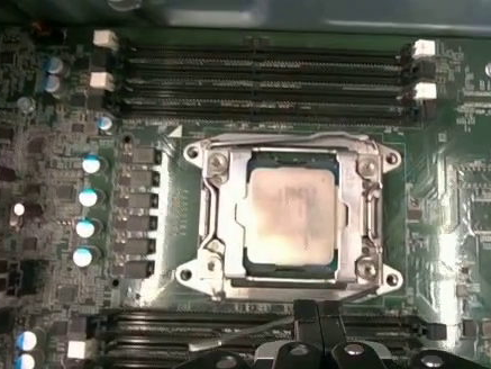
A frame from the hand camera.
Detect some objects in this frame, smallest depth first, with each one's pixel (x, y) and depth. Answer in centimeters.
1. black RAM slot: [179, 344], 19.5 cm
2. black RAM slot: [224, 320], 19.8 cm
3. silver CPU processor: [283, 217], 19.9 cm
4. black RAM slot: [381, 98], 21.3 cm
5. black RAM slot: [285, 110], 21.3 cm
6. black RAM slot: [211, 87], 21.3 cm
7. black RAM slot: [329, 74], 21.5 cm
8. black RAM slot: [282, 54], 21.7 cm

